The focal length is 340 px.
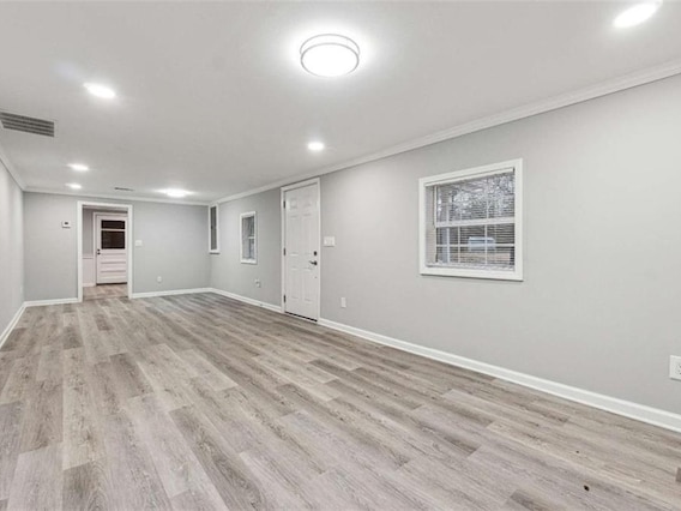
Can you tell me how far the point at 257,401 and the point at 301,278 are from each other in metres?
2.96

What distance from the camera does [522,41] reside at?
1.93 meters

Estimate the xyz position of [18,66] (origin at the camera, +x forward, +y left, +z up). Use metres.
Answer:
(2.16, 2.06, 1.21)

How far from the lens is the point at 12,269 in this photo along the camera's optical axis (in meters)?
4.91

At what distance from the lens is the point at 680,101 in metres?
2.17

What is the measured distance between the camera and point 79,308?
20.1 ft

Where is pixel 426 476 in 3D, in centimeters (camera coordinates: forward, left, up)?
(171, -43, -111)

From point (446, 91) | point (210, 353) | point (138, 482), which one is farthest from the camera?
point (210, 353)

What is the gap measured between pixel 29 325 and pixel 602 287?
22.4ft

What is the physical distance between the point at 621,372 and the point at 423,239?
1879 millimetres

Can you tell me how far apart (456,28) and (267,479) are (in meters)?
2.51

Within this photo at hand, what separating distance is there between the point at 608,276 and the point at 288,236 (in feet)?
14.0

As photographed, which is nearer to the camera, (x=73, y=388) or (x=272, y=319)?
(x=73, y=388)

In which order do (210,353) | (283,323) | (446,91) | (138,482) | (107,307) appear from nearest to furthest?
1. (138,482)
2. (446,91)
3. (210,353)
4. (283,323)
5. (107,307)

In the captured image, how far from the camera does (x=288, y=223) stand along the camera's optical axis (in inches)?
223

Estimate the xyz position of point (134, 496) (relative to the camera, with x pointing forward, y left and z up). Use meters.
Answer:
(1.54, 0.94, -1.10)

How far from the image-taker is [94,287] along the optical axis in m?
9.19

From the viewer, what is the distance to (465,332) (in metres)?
3.24

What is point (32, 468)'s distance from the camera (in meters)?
1.72

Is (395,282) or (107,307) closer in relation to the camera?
(395,282)

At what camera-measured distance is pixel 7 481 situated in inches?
63.8

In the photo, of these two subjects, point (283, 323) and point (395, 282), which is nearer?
point (395, 282)

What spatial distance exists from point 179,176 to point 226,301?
2682 mm
